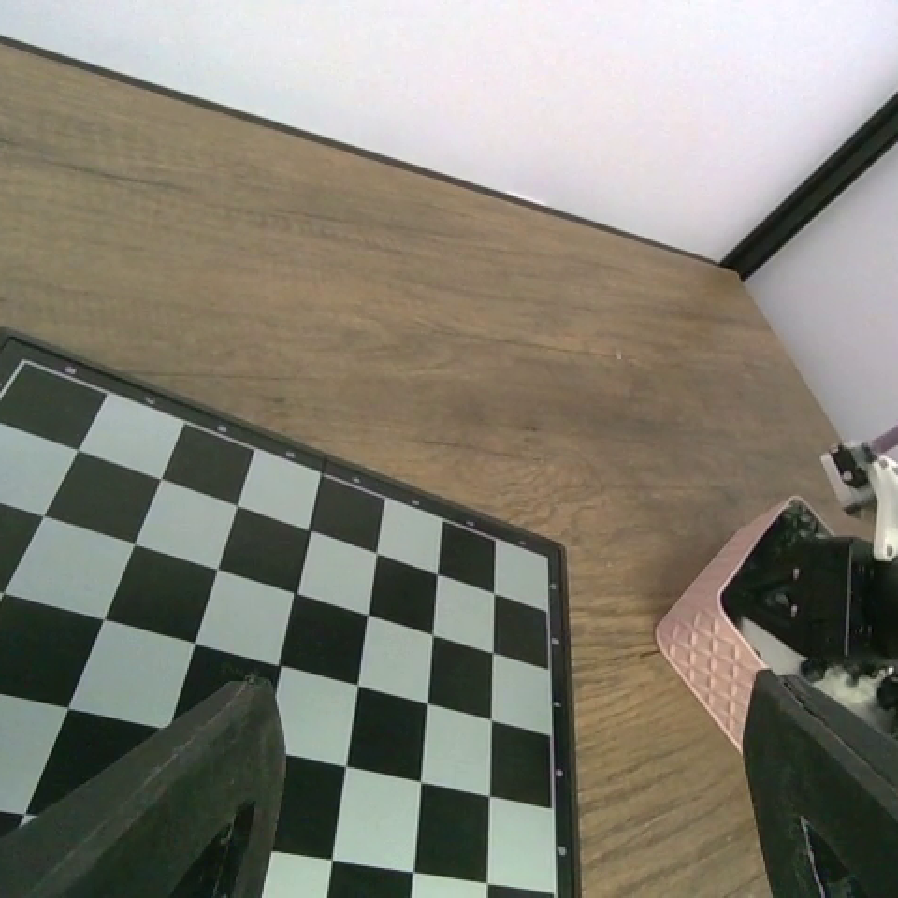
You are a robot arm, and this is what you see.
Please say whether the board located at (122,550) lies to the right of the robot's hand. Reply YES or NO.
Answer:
NO
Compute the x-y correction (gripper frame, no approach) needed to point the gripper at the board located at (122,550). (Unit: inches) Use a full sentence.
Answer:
Aligning the claw with the board located at (122,550) in the tool frame takes 5.7 inches to the left and 2.9 inches down.
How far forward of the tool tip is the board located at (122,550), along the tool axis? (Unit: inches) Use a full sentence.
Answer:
Moving straight along its axis, the tool tip reaches the level of the board located at (122,550) after 6.2 inches.
